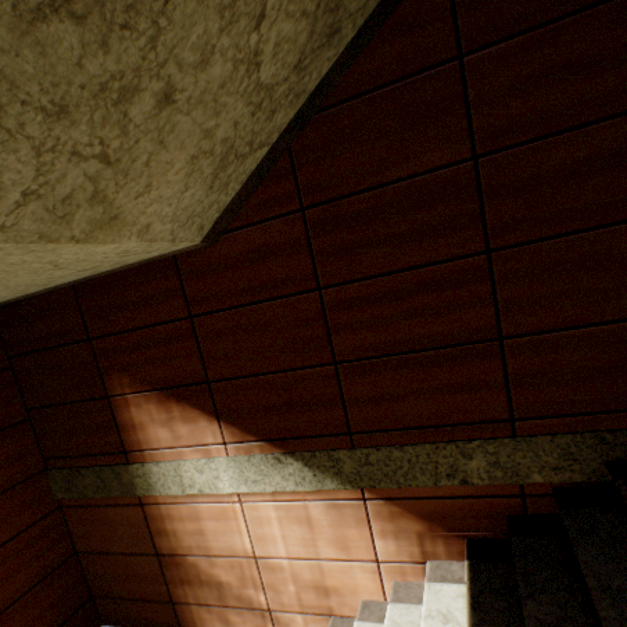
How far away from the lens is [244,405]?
320 cm

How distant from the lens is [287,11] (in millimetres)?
1900

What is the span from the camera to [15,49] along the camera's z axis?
3.84 ft

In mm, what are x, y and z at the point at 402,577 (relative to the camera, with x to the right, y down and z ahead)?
(639, 1897, 3022)

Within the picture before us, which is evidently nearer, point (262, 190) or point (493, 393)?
point (493, 393)

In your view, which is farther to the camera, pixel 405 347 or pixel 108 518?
pixel 108 518

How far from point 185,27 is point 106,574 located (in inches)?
177

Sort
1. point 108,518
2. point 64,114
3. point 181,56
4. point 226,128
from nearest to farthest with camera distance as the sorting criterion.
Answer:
point 64,114, point 181,56, point 226,128, point 108,518

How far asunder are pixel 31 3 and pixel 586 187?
244 cm

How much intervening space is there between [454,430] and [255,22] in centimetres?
235

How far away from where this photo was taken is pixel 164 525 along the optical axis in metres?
3.61

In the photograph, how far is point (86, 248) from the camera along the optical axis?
2090 millimetres

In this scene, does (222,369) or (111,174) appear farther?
(222,369)

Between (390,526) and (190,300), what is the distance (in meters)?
2.15

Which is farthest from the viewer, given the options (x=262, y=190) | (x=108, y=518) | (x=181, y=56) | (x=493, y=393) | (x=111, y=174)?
(x=108, y=518)

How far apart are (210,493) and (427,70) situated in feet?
10.4

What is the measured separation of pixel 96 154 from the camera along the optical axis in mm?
1639

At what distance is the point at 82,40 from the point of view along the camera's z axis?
4.25 feet

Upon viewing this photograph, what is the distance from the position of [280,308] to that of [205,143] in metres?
1.19

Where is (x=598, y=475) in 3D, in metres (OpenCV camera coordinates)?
(1.62, 0.93, 2.55)

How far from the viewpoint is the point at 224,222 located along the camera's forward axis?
2922 mm

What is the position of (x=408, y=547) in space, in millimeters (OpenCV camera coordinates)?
(662, 1640, 2978)

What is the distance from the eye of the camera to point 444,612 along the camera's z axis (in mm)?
2469
